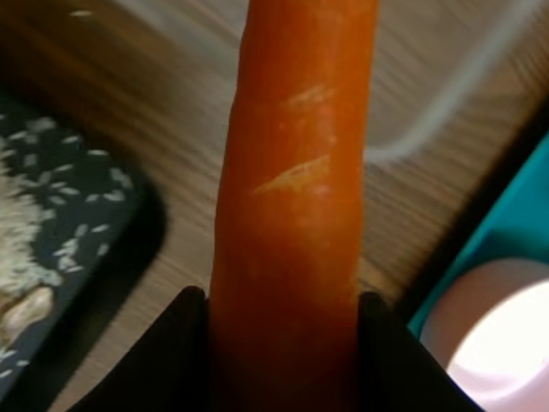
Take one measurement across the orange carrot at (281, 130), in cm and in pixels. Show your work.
Physical size ~ 2.2 cm
Opposite edges: (229, 127), (363, 135)
Size in the image = sqrt((363 - 229)**2 + (135 - 127)**2) = 134 px
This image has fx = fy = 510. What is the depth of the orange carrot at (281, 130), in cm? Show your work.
Distance = focal length * physical size / size in the image = 510 * 2.2 / 134 = 8.4 cm
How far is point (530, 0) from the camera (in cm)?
25.8
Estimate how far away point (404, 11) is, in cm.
24.4
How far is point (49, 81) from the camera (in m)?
0.215
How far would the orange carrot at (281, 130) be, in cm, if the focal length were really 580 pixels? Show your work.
Distance = focal length * physical size / size in the image = 580 * 2.2 / 134 = 9.5 cm
